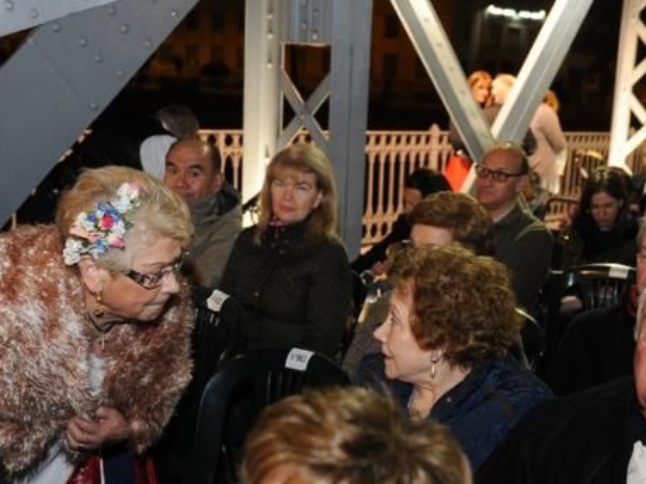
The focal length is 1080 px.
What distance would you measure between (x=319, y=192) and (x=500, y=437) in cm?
212

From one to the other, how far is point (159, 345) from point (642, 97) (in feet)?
81.8

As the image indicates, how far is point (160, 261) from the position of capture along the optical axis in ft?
9.69

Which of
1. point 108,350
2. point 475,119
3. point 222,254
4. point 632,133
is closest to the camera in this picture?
point 108,350

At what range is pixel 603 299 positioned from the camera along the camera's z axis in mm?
5673

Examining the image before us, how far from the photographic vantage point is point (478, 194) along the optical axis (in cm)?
584

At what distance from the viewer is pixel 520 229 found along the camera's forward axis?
5.70 metres

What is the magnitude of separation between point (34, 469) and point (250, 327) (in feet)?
5.92

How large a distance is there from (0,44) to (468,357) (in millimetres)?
30148

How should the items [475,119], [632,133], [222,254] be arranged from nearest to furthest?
1. [222,254]
2. [475,119]
3. [632,133]

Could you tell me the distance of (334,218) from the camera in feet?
16.2

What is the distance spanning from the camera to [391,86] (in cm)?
4668

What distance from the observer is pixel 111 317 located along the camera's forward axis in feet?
9.98

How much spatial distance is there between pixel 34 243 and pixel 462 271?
1175mm

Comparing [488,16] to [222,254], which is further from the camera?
[488,16]

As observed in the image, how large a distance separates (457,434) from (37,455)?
3.76 feet

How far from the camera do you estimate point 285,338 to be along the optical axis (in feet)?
15.4

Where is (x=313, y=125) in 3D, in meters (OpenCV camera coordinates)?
(-0.04, -0.67, 6.31)

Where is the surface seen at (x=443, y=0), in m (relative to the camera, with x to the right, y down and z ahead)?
(6.82, -13.61, 61.41)

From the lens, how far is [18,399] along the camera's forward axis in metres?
2.89

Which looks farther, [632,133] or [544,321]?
[632,133]

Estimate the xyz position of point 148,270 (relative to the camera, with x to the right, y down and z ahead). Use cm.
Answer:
(-46, 8, 293)

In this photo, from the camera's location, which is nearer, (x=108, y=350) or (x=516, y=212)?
(x=108, y=350)
